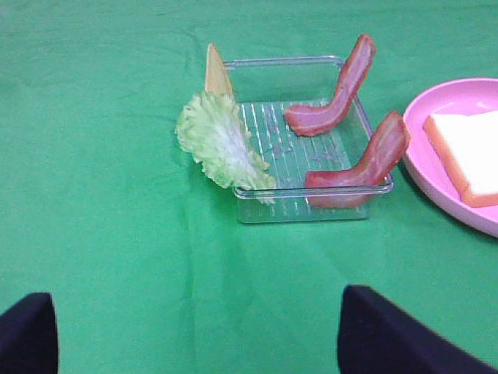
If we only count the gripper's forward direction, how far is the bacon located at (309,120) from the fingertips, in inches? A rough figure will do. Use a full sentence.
The forward distance from the fingertips along the gripper's pointing direction to the bacon located at (309,120) is 17 in.
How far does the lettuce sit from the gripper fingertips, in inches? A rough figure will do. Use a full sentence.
Measured at the fingertips, my distance to the lettuce is 13 in.
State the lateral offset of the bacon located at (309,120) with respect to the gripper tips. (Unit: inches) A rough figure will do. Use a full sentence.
The lateral offset of the bacon located at (309,120) from the gripper fingertips is 5 in to the right.
